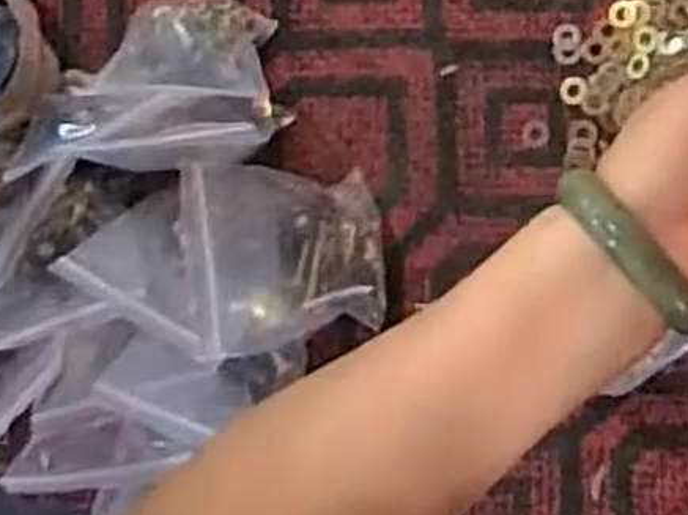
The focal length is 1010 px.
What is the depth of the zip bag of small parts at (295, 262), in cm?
57.5
